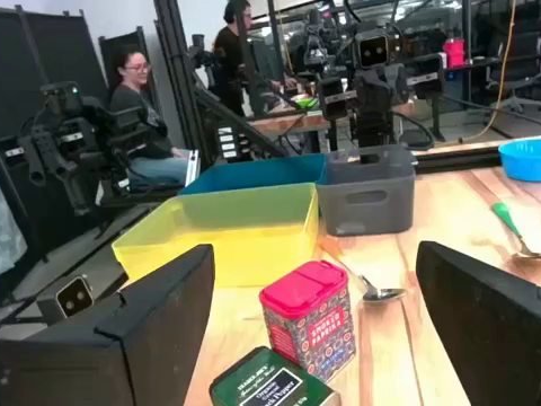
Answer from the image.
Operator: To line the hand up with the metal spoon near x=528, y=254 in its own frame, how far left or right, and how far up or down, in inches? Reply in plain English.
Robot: In the gripper's own frame, pointing the fingers straight at the metal spoon near x=528, y=254 calls for a shift of 9.9 inches right and 5.5 inches down.
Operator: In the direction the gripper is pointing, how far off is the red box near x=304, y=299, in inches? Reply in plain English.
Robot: Measured along the approach axis, the fingertips are short of the red box near x=304, y=299 by 5.2 inches.
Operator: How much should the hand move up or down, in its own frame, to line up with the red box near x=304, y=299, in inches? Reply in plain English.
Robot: In the gripper frame, the vertical correction needed to align with the red box near x=304, y=299 is 4.2 inches down.
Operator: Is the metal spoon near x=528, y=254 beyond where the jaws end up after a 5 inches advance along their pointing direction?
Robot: yes
